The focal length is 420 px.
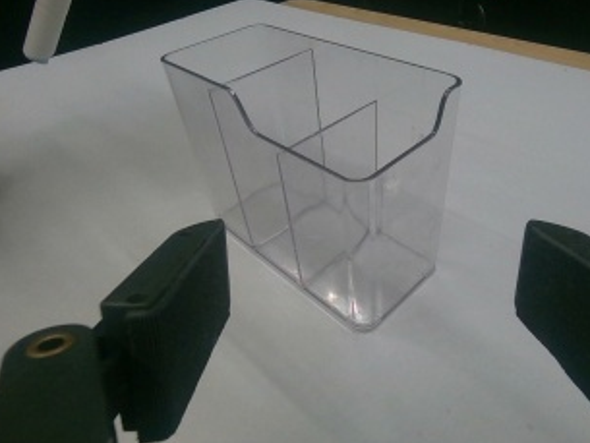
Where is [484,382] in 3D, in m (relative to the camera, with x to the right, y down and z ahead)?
(0.078, 0.066, 0.168)

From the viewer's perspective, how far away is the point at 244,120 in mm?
167

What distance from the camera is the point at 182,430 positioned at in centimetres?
17.0

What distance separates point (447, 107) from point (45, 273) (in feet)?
0.758

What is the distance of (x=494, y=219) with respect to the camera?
0.239 m

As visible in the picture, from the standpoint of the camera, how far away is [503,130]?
30.9cm

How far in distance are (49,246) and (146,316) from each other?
0.781ft

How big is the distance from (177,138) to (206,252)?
0.292 m

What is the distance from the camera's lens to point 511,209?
0.243 m

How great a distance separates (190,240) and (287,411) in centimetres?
11.2

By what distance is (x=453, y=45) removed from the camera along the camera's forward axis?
0.448m

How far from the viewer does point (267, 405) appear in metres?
0.173

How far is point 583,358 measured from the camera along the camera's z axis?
71 mm

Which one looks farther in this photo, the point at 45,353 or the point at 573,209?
the point at 573,209

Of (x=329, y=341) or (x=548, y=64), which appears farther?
(x=548, y=64)

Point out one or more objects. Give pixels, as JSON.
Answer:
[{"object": "clear box", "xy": [324, 169]}]

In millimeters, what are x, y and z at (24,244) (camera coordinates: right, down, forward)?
(-166, 14, 270)

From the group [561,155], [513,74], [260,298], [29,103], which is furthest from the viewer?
[29,103]
